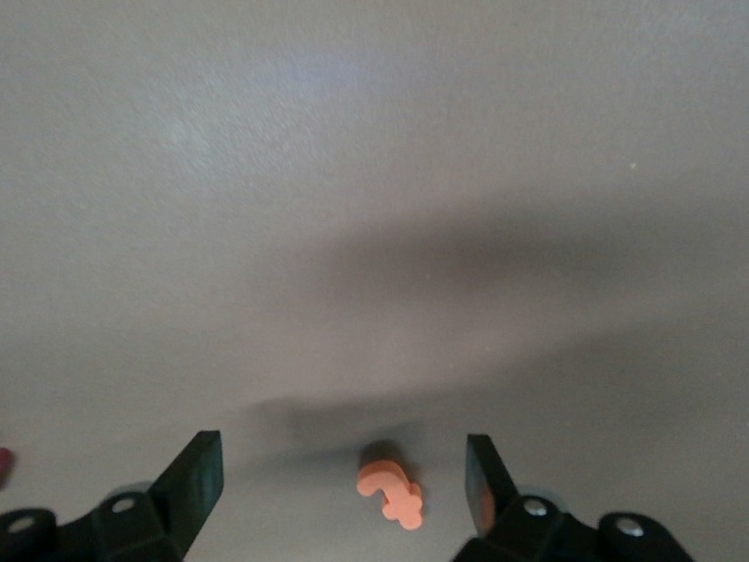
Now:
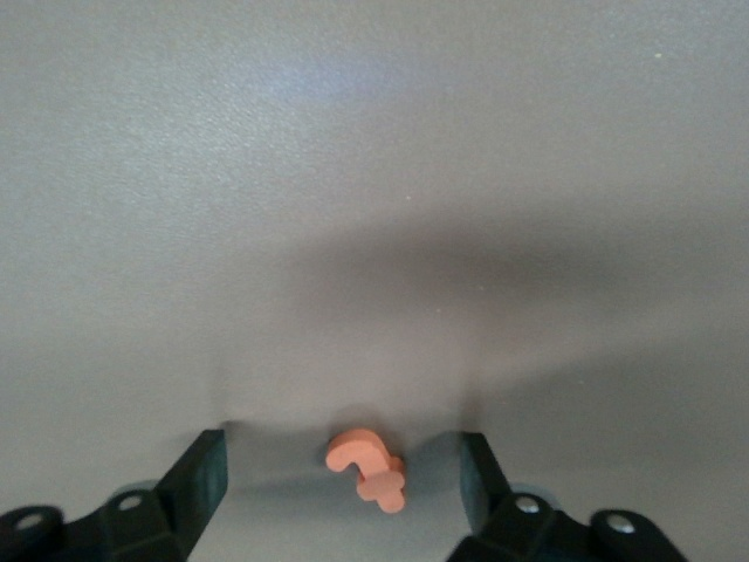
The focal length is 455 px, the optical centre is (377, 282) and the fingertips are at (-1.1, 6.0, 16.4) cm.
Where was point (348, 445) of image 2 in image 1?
[375, 475]
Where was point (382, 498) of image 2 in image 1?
[403, 517]
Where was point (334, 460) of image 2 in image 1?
[363, 487]
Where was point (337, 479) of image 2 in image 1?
[365, 500]
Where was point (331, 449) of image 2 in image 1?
[361, 477]
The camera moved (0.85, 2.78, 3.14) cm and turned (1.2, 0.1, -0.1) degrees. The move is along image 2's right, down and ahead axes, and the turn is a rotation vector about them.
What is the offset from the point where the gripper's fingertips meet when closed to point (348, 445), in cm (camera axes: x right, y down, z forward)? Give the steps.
Same point in image 1: (375, 475)
Lens distortion: small
Corrected for the turn = (375, 475) rotated by (-1.2, -0.1, 0.1) degrees = (374, 486)
Parallax in y = 486 - 445 = 41 px
Pixels from centre = 486 - 282 = 204 px
Depth = (focal length × move down - pixels from centre × move ahead) / parallax = (455 × 2.78 - 204 × 3.14) / 41 = (1264.9 - 640.56) / 41 = 624.34 / 41 = 15.2 cm
Right of the camera = (x - centre x) × depth / focal length = (348 - 377) × 15.2 / 455 = -1.0 cm
Down from the camera = (y - centre y) × depth / focal length = (445 - 282) × 15.2 / 455 = 5.4 cm
Offset = (right, down, depth) - fingertips = (-1.0, 5.4, 15.2) - (-1.1, 6.0, 16.4) = (0.1, -0.6, -1.2) cm
Between the fingers? yes
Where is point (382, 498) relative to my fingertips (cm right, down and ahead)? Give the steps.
Same point in image 1: (403, 517)
Lens distortion: small
Corrected for the turn = (403, 517) rotated by (-1.2, -0.1, 0.1) degrees = (402, 529)
Parallax in y = 529 - 498 = 31 px
Pixels from centre = 529 - 282 = 247 px
Depth = (focal length × move down - pixels from centre × move ahead) / parallax = (455 × 2.78 - 247 × 3.14) / 31 = (1264.9 - 775.58) / 31 = 489.32 / 31 = 15.8 cm
Right of the camera = (x - centre x) × depth / focal length = (382 - 377) × 15.8 / 455 = 0.2 cm
Down from the camera = (y - centre y) × depth / focal length = (498 - 282) × 15.8 / 455 = 7.5 cm
Offset = (right, down, depth) - fingertips = (0.2, 7.5, 15.8) - (-1.1, 6.0, 16.4) = (1.3, 1.5, -0.6) cm
Between the fingers? maybe
